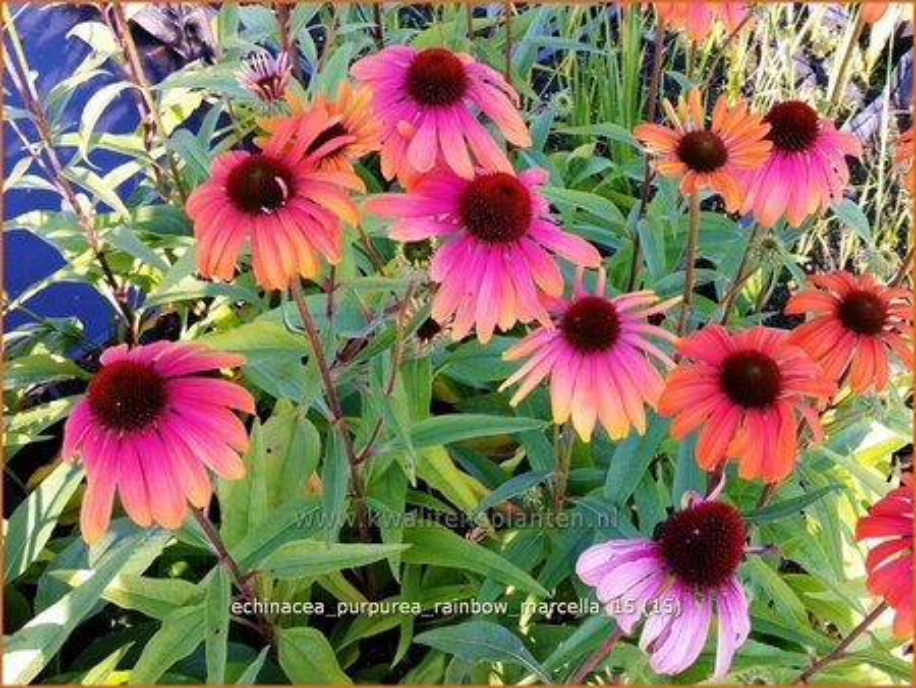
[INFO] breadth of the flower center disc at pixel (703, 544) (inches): 1.3
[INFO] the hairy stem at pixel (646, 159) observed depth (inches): 36.9
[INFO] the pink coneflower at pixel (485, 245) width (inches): 3.3
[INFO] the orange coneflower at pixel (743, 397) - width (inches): 2.5
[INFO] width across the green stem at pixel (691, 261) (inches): 0.2
